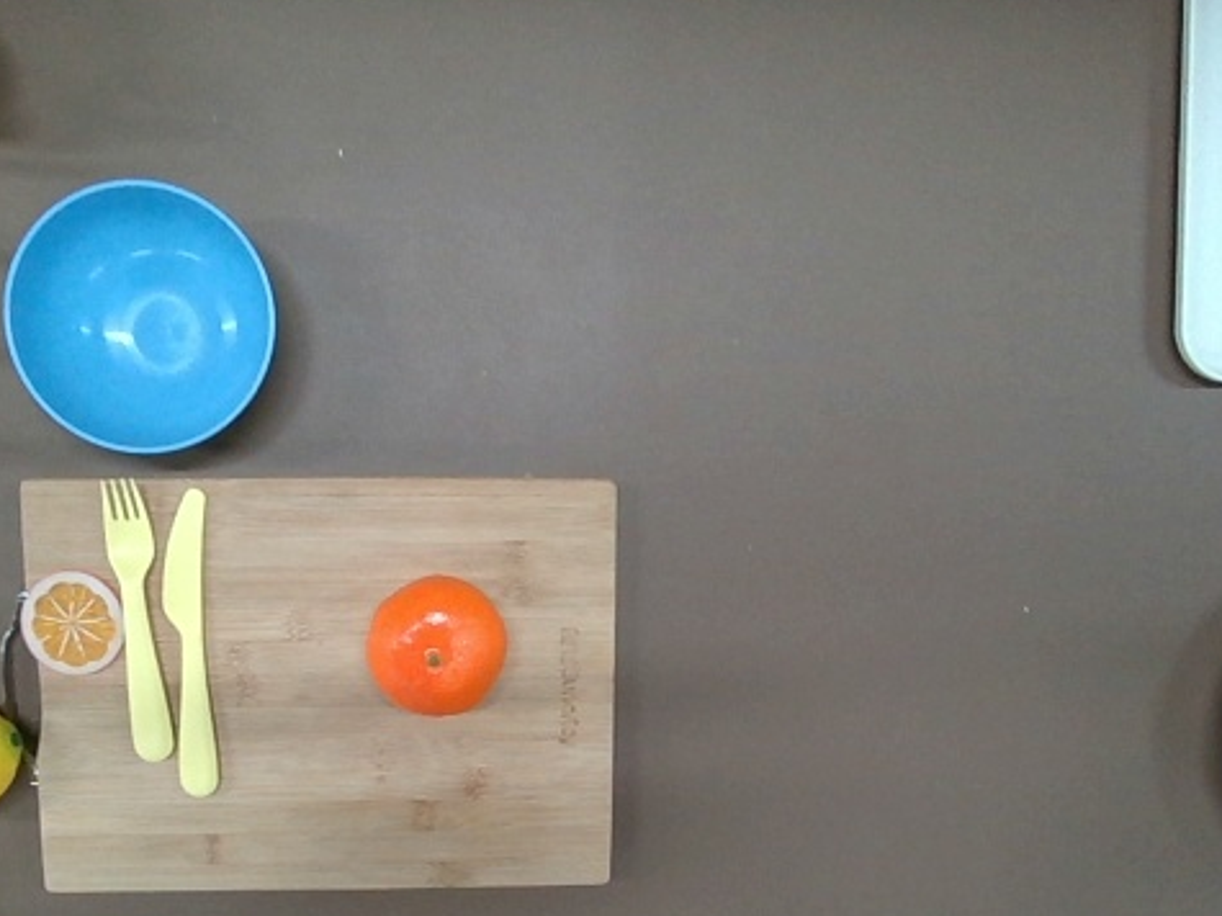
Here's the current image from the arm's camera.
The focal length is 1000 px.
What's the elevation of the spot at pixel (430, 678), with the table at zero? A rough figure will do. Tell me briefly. It's 71 mm up.
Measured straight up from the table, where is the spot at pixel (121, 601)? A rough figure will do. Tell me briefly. Its height is 17 mm.
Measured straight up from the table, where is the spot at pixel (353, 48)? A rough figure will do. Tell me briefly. Its height is 0 mm.
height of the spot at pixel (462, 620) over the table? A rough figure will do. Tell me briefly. It's 64 mm up.
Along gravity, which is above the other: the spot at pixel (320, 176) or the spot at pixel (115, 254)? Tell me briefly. The spot at pixel (115, 254) is higher.
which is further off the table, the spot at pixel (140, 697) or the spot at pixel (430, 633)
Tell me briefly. The spot at pixel (430, 633) is higher.
